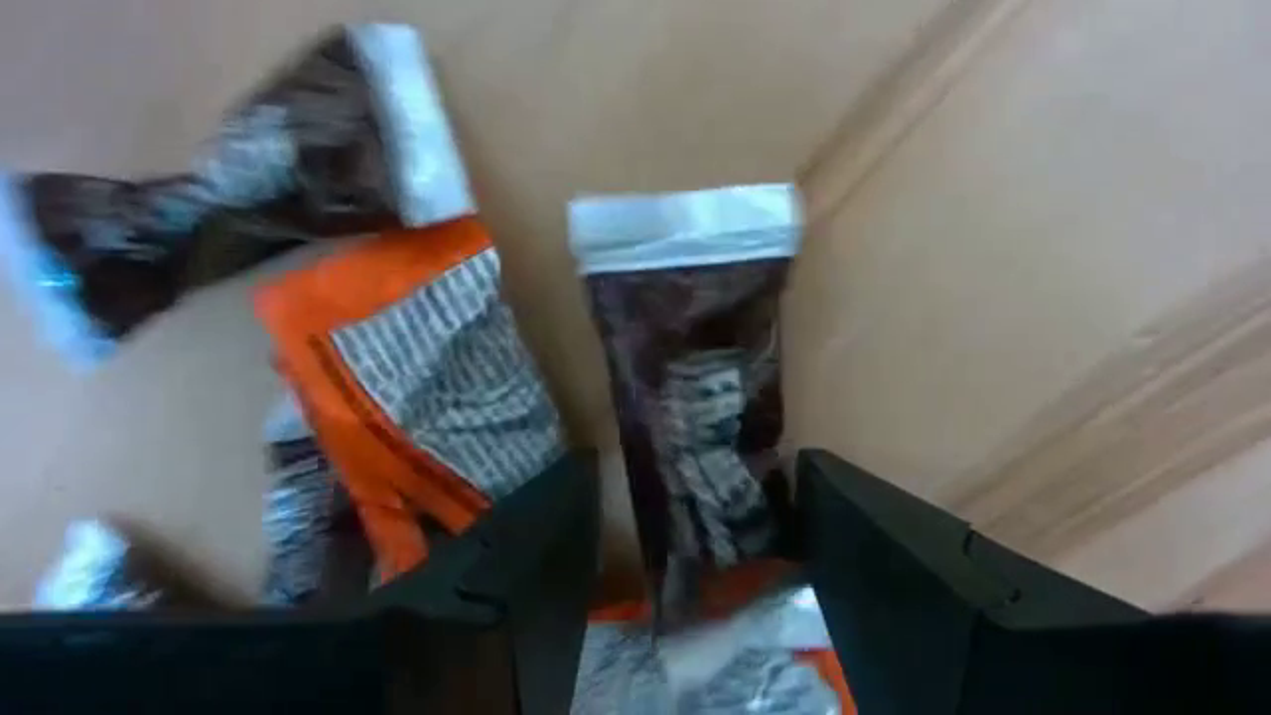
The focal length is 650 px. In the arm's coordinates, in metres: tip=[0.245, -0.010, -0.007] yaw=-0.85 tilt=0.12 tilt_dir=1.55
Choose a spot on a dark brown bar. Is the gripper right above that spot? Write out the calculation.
Dark brown bar: at (694, 398)
Spot straight below the gripper: (700, 475)
Error right in the picture ~ -0.001 m
Error up in the picture ~ 0.017 m
Picture right, in the arm's axes = (cos(yaw), sin(yaw)) = (cos(-0.85), sin(-0.85)) = (0.660, -0.751)
Picture up, in the arm's axes = (-sin(yaw), cos(yaw)) = (0.751, 0.660)
Move = error right * picture right + error up * picture up = -0.001 * (0.660, -0.751) + 0.017 * (0.751, 0.660) = (0.012, 0.012) m
New position = tip + move = (0.245, -0.010) + (0.012, 0.012) = (0.257, 0.002) m
Length of the move = sqrt(0.012**2 + 0.012**2) = 0.017 m
Lined up (within 0.02 m)? 0.017 < 0.02, so yes
